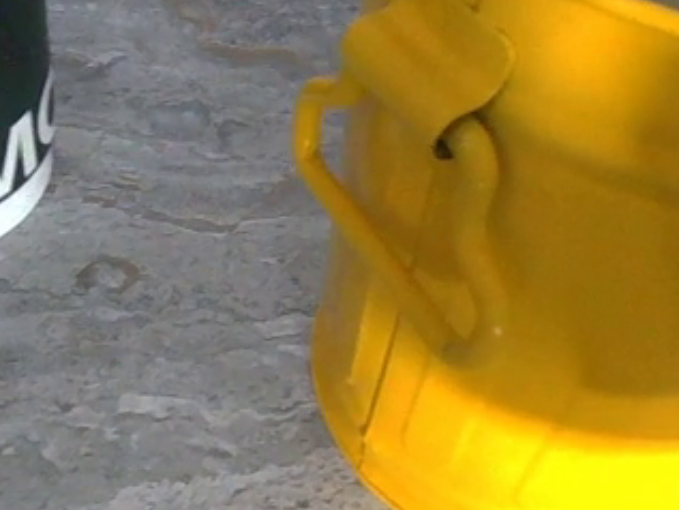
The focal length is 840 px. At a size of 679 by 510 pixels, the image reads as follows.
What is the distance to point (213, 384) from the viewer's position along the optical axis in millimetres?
176

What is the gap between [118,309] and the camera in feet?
0.61

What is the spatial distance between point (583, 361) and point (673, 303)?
0.58 inches

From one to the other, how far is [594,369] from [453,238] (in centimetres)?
2.6

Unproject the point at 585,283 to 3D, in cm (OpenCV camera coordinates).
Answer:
(2.7, 0.3, 9.7)

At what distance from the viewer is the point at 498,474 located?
0.442 feet

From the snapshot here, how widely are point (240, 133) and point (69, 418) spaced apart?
95 mm

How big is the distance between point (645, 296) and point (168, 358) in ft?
0.36

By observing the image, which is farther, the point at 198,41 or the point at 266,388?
the point at 198,41

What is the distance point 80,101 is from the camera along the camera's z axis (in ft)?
0.76

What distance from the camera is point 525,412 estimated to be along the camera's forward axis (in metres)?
0.12

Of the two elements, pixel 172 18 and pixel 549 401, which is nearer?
pixel 549 401

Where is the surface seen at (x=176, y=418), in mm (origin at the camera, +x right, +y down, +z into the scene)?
(-34, 34, 170)

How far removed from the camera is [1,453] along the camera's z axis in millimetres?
160

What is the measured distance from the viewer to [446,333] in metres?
0.11

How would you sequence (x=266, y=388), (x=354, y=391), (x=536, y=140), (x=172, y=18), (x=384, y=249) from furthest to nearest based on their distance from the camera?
(x=172, y=18), (x=266, y=388), (x=354, y=391), (x=384, y=249), (x=536, y=140)

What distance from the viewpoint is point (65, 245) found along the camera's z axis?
0.20 m

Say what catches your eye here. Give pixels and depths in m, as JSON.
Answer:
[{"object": "bucket", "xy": [592, 320], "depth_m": 0.101}]
